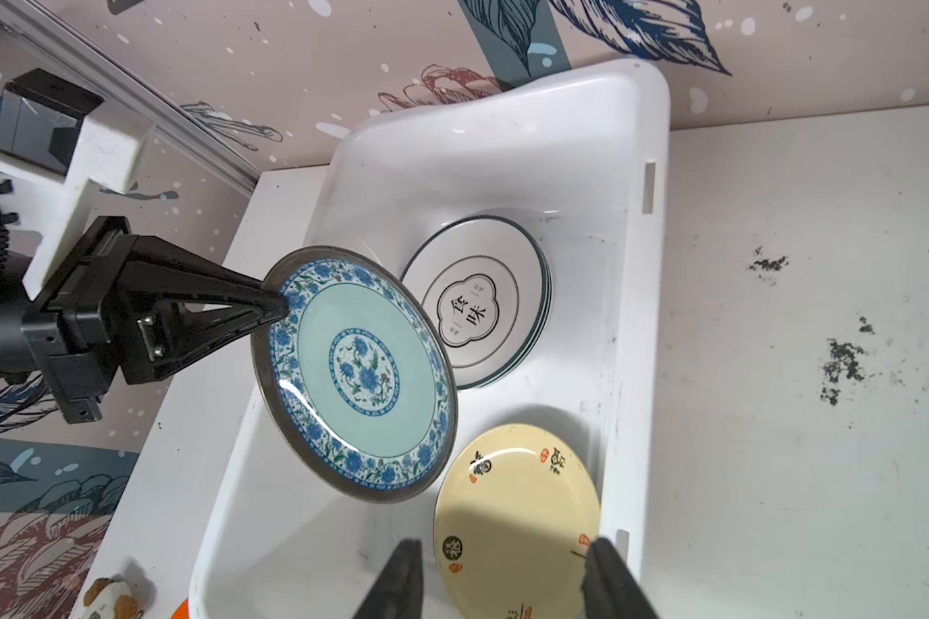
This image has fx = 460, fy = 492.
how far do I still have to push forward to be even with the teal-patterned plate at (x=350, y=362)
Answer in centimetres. 18.1
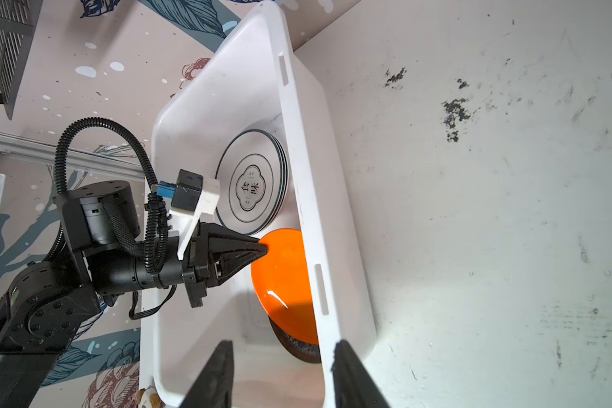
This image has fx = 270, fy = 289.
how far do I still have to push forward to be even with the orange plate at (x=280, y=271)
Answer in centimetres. 22.7
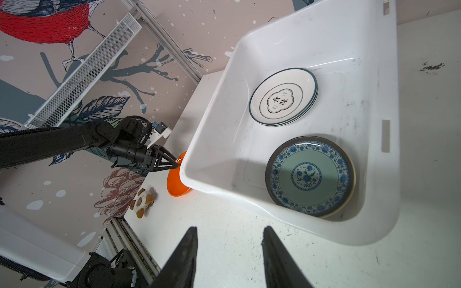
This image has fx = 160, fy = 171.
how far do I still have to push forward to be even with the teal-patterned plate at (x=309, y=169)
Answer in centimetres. 19.8
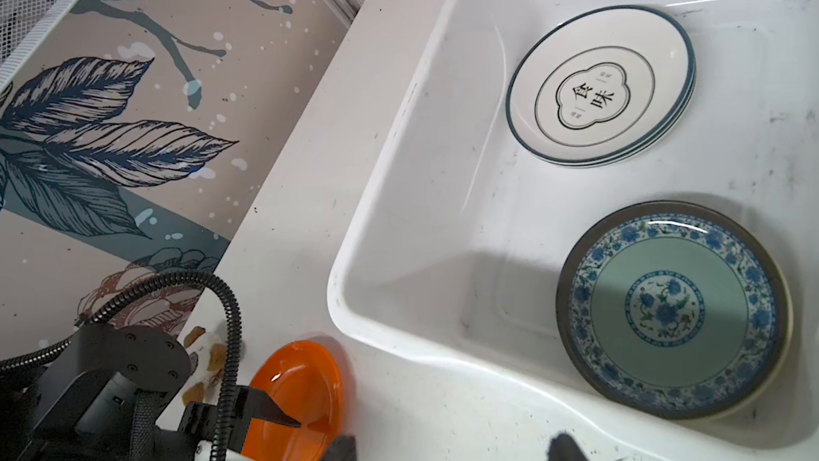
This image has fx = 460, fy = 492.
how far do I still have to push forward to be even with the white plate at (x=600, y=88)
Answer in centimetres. 39.2
